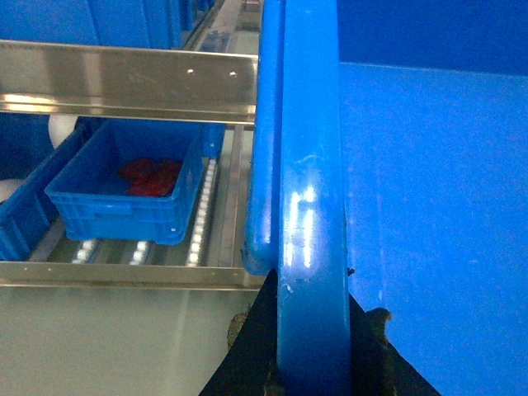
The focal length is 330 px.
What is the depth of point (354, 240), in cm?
23.9
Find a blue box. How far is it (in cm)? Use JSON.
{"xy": [87, 219], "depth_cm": 87.3}
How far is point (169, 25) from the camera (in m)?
0.467
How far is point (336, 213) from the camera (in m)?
0.078
